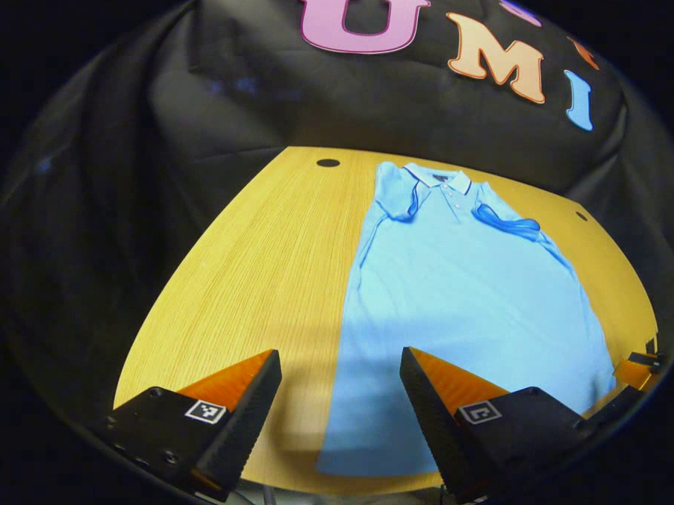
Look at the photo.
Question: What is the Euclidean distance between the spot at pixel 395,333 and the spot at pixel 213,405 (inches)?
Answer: approximately 6.8 inches

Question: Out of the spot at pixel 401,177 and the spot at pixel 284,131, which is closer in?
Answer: the spot at pixel 401,177

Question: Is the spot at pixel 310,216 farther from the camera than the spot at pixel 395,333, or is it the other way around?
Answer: the spot at pixel 310,216

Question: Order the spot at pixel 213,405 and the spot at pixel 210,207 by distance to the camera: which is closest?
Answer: the spot at pixel 213,405

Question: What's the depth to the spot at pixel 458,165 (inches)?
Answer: approximately 22.3 inches

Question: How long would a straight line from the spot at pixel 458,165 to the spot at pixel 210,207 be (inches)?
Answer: approximately 29.1 inches

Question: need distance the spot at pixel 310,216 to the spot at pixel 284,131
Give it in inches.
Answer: approximately 15.2 inches

